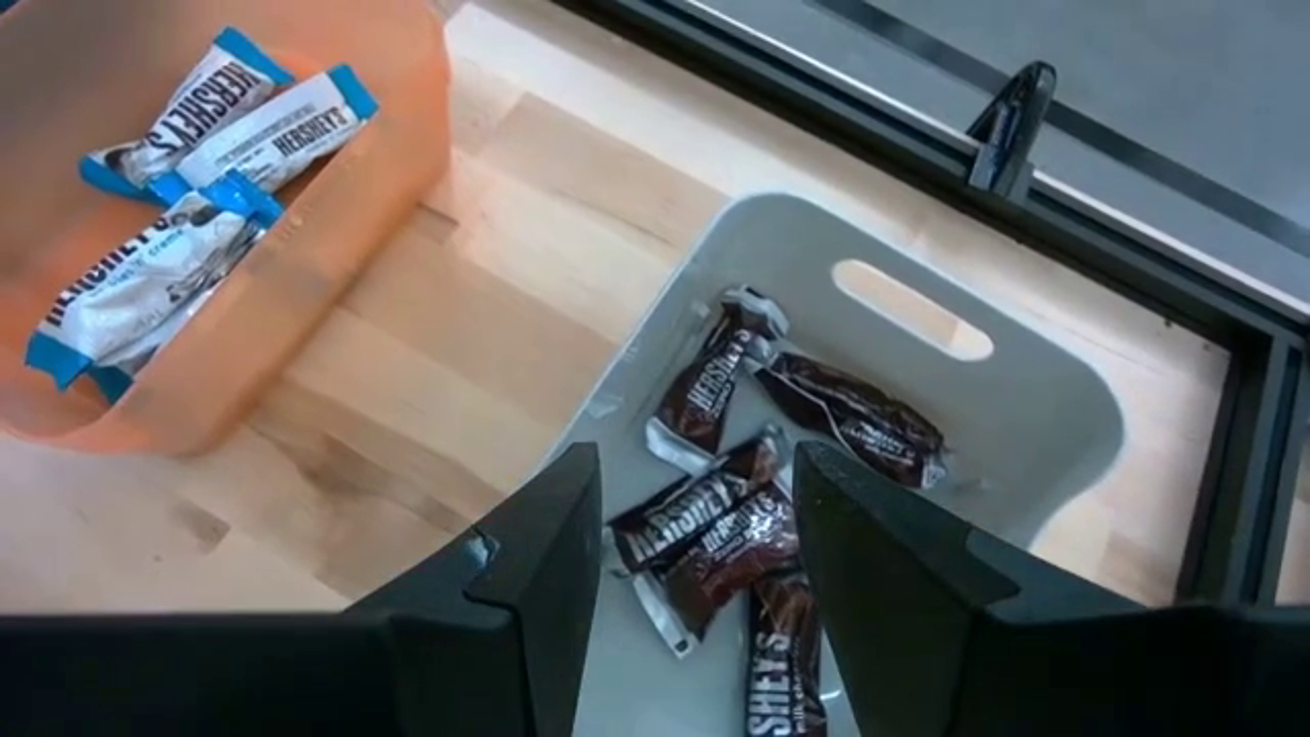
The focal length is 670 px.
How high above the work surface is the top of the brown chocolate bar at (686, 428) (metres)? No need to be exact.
0.03

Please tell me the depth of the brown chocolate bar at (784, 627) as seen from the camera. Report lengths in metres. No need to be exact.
0.23

